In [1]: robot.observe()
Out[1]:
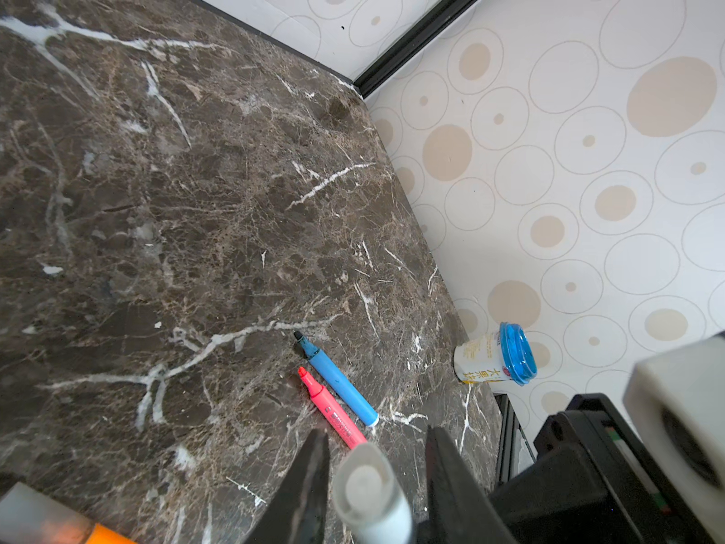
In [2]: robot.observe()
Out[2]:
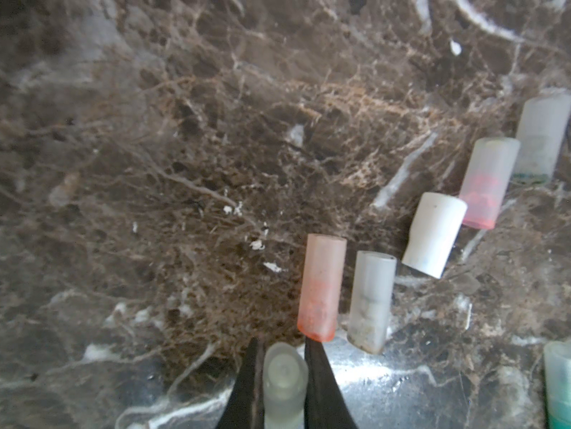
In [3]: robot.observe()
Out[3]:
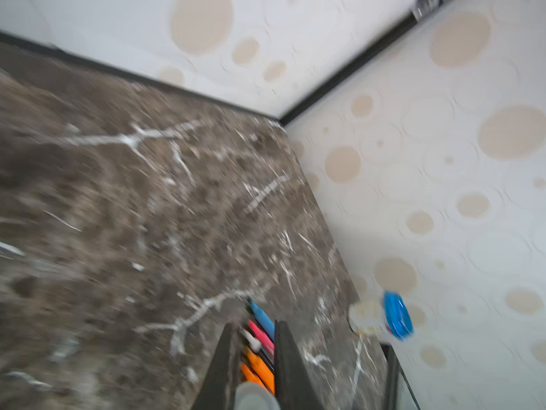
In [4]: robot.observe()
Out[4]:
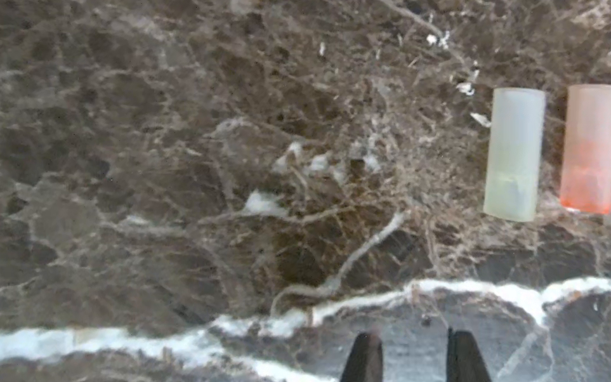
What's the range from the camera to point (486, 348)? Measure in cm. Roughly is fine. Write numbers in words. Thirteen centimetres
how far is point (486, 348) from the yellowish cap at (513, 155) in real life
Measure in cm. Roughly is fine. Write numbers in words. Six centimetres
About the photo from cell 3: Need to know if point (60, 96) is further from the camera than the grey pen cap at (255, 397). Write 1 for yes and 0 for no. 1
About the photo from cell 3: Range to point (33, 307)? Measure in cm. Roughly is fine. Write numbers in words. Sixteen centimetres
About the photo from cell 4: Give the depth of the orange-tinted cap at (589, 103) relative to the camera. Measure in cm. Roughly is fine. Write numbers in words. Eleven centimetres
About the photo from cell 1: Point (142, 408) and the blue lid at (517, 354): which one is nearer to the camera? Point (142, 408)
